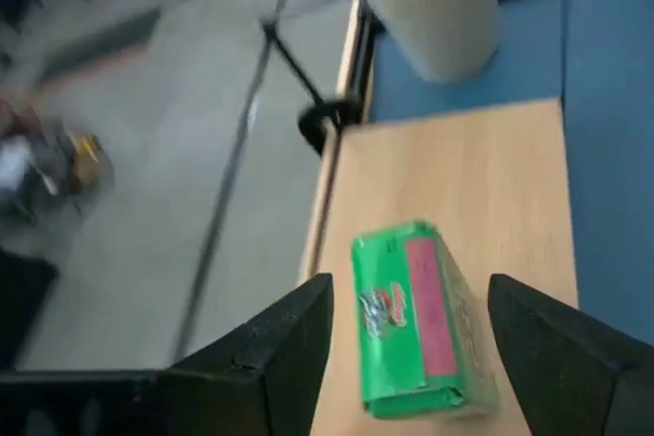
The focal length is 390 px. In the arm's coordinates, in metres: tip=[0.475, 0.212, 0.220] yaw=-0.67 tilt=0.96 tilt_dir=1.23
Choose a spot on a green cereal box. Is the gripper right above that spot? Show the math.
Green cereal box: pixel (425, 377)
Where the gripper would land: (461, 335)
Gap right in the picture ≈ -0.013 m
Gap up in the picture ≈ -0.016 m
Picture right, in the arm's axes = (cos(yaw), sin(yaw)) = (cos(-0.67), sin(-0.67)) = (0.784, -0.621)
Picture up, in the arm's axes = (-sin(yaw), cos(yaw)) = (0.621, 0.784)
Move = gap right · picture right + gap up · picture up = -0.013 · (0.784, -0.621) + (-0.016) · (0.621, 0.784) = (-0.020, -0.004) m
New position = tip + move = (0.475, 0.212) + (-0.020, -0.004) = (0.455, 0.208) m
Length of the move = √((-0.020)² + (-0.004)²) = 0.02040 m
Lined up (within 0.02 m)? 0.02040 ≥ 0.02, so no
